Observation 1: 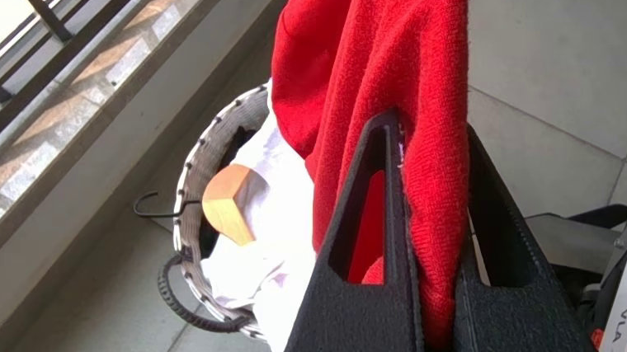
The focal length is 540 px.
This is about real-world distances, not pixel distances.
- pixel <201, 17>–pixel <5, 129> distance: 0.38 meters
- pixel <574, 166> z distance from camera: 1.08 meters
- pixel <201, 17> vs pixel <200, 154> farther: pixel <201, 17>
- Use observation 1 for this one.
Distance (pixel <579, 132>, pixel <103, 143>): 0.95 meters
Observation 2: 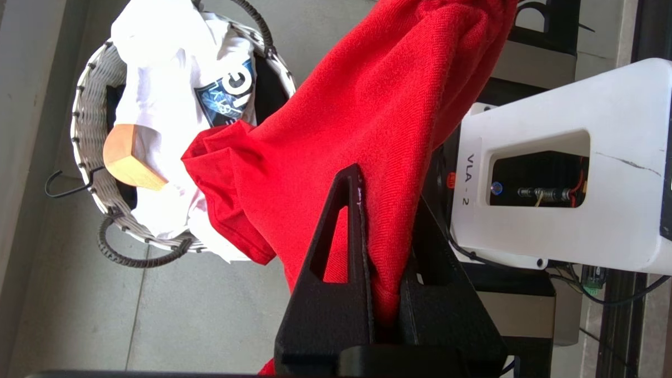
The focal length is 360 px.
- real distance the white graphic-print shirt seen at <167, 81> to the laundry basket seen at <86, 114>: 0.14 meters
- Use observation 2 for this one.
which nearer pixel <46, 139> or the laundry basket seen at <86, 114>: the laundry basket seen at <86, 114>
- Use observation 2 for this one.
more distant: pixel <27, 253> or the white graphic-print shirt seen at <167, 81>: pixel <27, 253>
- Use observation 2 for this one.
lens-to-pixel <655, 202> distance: 0.22 meters
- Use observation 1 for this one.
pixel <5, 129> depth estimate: 0.88 meters
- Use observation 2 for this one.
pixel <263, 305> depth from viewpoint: 0.92 meters
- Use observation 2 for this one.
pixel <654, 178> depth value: 0.22 meters
